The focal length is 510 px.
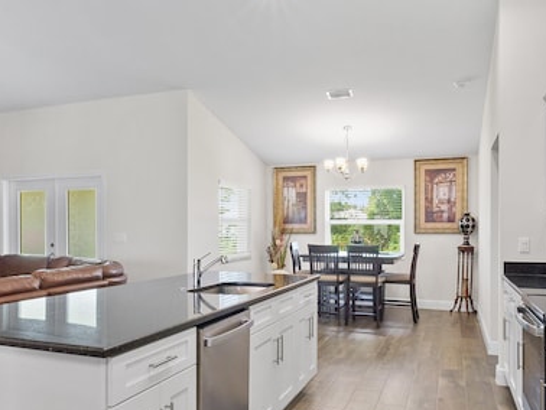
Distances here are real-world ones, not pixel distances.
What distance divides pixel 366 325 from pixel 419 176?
2.94m

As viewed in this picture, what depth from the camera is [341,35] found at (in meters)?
4.91

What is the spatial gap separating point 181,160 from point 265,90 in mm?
1280

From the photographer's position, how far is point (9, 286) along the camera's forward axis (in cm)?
317

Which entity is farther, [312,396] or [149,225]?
[149,225]

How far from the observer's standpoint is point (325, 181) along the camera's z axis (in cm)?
885

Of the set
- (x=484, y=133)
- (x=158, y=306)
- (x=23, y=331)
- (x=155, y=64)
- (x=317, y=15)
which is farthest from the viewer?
(x=484, y=133)

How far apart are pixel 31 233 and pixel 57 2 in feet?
12.1

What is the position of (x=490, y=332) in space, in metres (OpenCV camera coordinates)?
(2.07, 1.24, 5.03)

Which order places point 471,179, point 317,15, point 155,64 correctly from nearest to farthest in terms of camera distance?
point 317,15 < point 155,64 < point 471,179

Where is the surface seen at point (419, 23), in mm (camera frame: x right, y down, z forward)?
(1260, -1567, 4718)

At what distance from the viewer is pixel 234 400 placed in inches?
94.2

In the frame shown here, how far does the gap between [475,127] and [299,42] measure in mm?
3262

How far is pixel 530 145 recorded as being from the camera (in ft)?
13.5

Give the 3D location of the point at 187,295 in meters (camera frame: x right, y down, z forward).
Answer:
(-0.46, 0.49, 2.68)

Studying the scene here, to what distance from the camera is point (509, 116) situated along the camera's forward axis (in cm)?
417

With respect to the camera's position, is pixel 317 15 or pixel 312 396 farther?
pixel 317 15

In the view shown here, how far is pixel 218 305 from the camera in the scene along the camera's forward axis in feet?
7.79

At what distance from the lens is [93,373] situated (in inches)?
59.4

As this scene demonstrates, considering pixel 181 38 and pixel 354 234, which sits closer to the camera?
pixel 181 38

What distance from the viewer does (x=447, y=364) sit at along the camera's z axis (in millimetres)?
4723

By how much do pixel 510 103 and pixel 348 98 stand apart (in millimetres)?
2311

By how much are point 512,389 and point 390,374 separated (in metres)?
1.07
